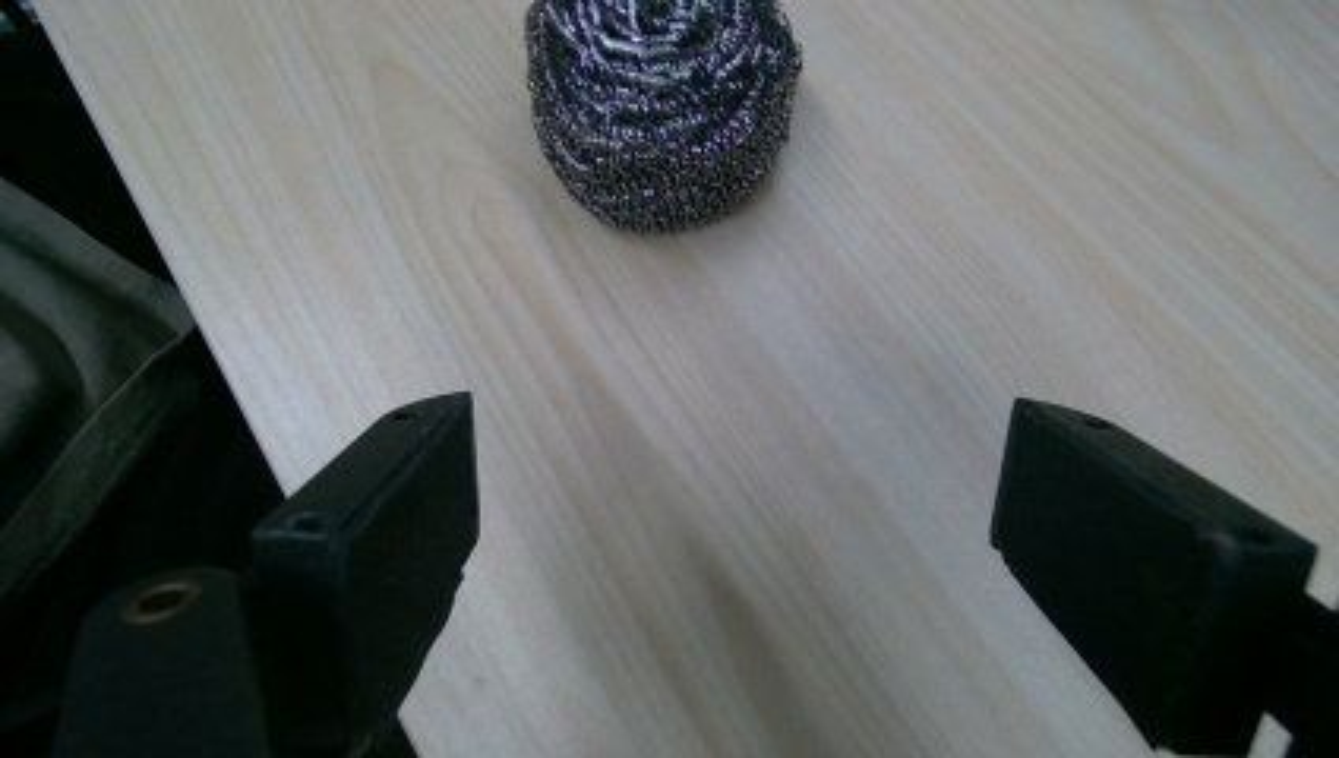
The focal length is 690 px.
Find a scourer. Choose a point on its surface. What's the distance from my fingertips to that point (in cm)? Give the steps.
Where the fingertips would meet: at (722, 418), depth ≈ 11.2 cm
Scourer: at (664, 105), depth ≈ 13.4 cm
Ahead = object depth - fingertip depth = 13.4 - 11.2 = 2.2 cm
Right of the fingertips ≈ -1.0 cm
Down from the fingertips ≈ -6.0 cm
Distance = sqrt(ahead^2 + right^2 + down^2) = sqrt(2.2^2 + (-1.0)^2 + (-6.0)^2) = 6.5 cm
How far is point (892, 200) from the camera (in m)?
0.168
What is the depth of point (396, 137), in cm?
17.4
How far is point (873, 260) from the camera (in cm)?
16.4
